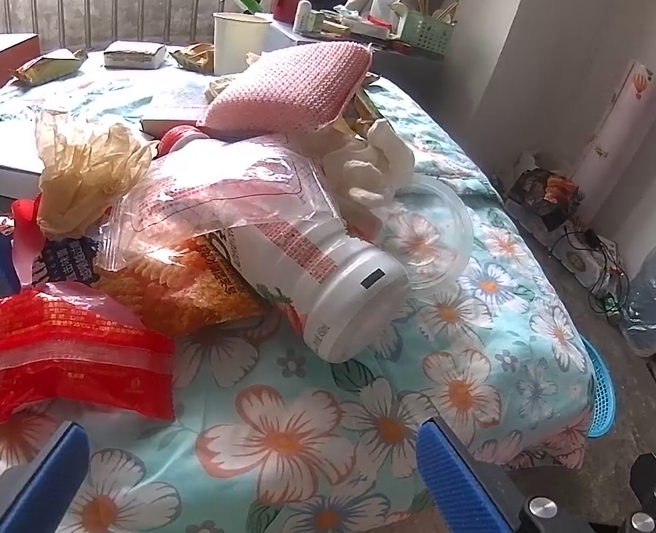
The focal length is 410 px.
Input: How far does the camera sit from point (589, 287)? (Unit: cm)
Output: 130.8 cm
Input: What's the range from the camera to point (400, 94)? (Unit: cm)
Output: 57.8 cm
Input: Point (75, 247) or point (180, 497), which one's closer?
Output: point (180, 497)
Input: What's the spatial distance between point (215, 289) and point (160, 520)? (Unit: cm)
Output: 12.9 cm
